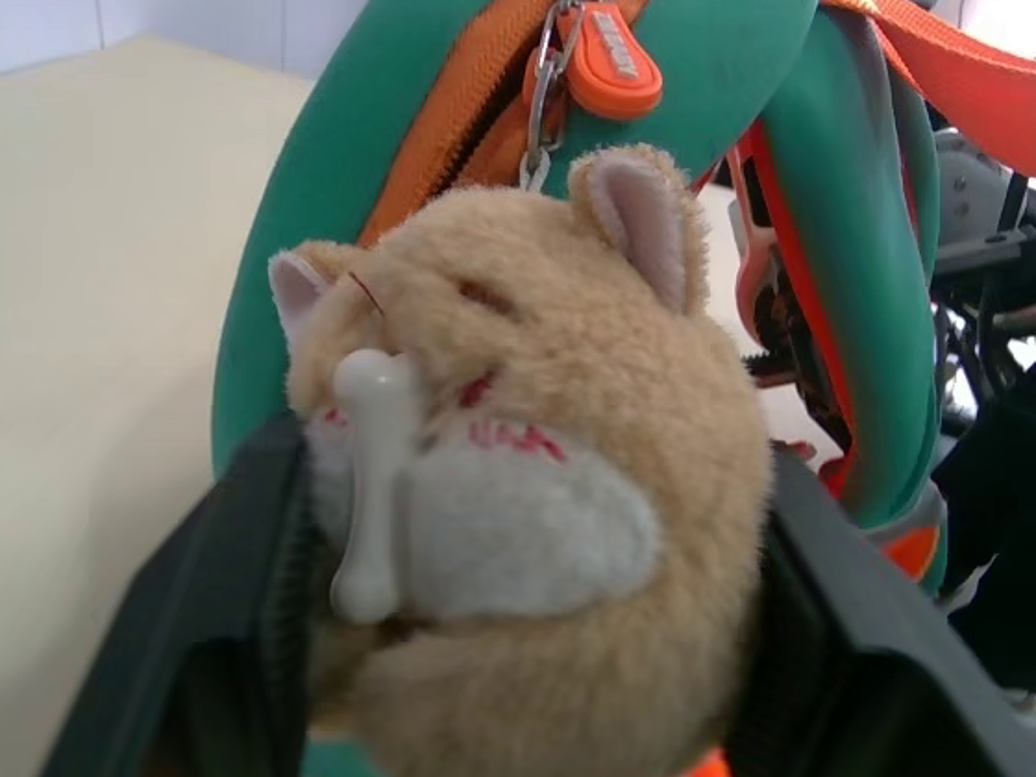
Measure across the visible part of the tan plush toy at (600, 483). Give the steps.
True size ≈ 4.6 cm
Endpoints: (316, 509), (771, 468)
Size in the image = √((771 − 316)² + (509 − 468)²) = 457 px
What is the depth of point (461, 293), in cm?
7.8
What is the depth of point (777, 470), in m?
0.075
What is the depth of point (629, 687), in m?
0.063
